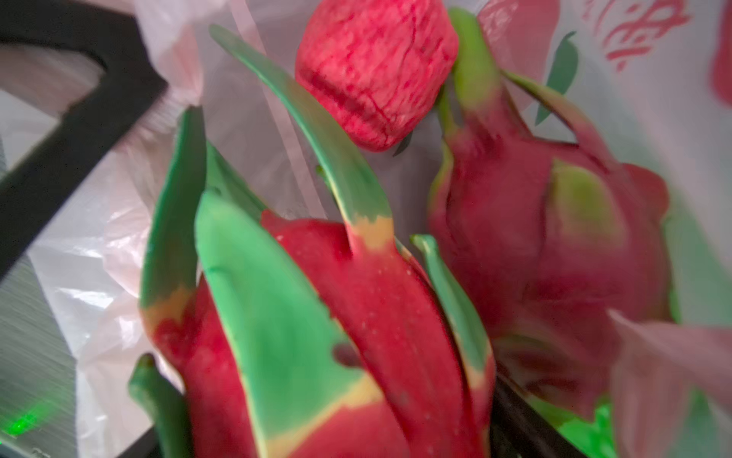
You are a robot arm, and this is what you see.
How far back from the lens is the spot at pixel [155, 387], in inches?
2.5
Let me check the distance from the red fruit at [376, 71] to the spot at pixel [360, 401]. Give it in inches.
3.8
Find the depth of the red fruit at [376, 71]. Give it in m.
0.092
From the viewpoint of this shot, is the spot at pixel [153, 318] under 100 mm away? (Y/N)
Y
